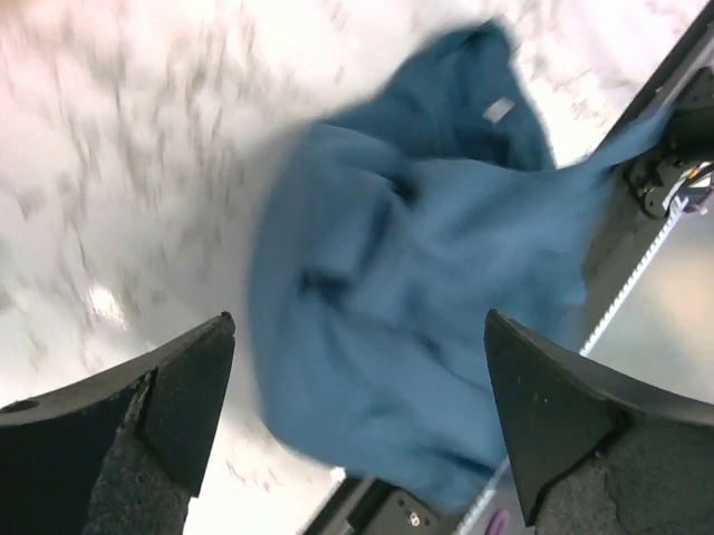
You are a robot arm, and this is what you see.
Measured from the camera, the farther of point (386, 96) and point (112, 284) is point (386, 96).
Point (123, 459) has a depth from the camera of 8.1 cm.
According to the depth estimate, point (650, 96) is 50.4 cm from the camera.
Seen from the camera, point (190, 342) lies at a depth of 11.4 cm.
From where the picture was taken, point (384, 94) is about 35.2 cm away.
